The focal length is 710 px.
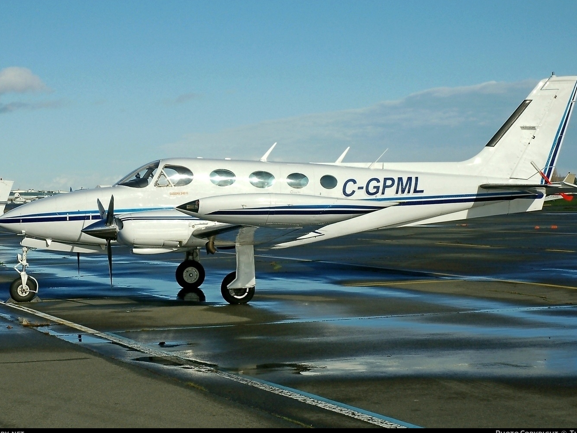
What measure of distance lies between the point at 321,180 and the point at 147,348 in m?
6.92

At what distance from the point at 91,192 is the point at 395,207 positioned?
662 cm

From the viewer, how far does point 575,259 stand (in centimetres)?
2175

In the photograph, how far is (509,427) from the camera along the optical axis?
594cm

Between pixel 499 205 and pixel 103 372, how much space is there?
11.4 meters

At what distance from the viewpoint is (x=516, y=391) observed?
7.14 m

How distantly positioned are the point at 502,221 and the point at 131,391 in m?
43.8

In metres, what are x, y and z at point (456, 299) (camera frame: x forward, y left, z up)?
(14.23, -3.37, -1.66)

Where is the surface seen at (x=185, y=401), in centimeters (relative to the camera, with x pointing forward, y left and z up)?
(677, 98, -176)

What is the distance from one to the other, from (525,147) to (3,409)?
1395cm

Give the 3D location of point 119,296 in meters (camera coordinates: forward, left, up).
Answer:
(15.01, 3.57, -1.69)

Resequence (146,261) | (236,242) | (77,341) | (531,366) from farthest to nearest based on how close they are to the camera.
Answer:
(146,261) → (236,242) → (77,341) → (531,366)

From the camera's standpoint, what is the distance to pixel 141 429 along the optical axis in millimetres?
5861

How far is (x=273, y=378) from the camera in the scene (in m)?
7.80

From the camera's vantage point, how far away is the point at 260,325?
11.5 metres

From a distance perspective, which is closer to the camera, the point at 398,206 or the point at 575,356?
the point at 575,356

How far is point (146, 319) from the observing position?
1200cm

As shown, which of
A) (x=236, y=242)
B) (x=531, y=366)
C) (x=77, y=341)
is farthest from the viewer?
(x=236, y=242)

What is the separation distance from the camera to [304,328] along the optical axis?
11.0 m

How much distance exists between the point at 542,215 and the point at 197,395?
5383 centimetres

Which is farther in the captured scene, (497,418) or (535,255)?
(535,255)

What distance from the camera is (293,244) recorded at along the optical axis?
14.9 metres

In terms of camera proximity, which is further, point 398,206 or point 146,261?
point 146,261
